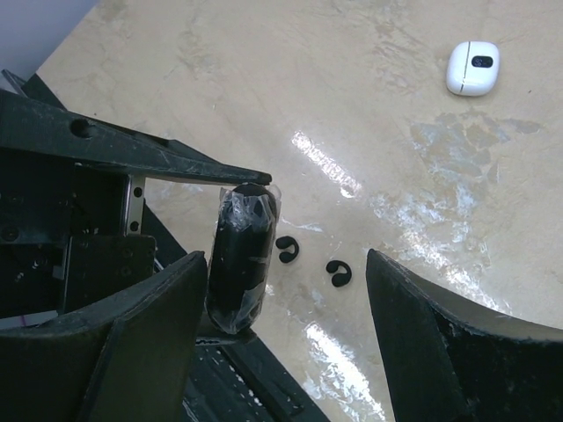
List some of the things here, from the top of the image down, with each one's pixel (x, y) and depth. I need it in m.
1. white earbud case: [473, 67], 0.325 m
2. small black curved piece: [286, 242], 0.356 m
3. small black curved piece: [341, 280], 0.336 m

